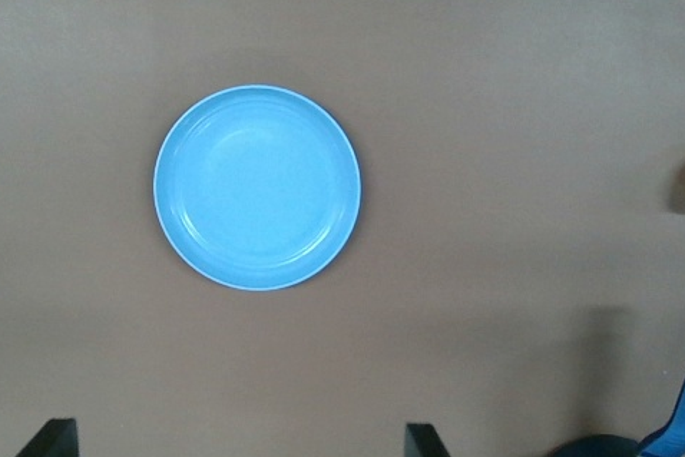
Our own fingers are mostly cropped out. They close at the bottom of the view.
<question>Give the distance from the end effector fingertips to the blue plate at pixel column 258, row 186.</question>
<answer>Around 40.1 centimetres</answer>
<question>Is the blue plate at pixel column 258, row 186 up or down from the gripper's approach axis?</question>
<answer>Up</answer>
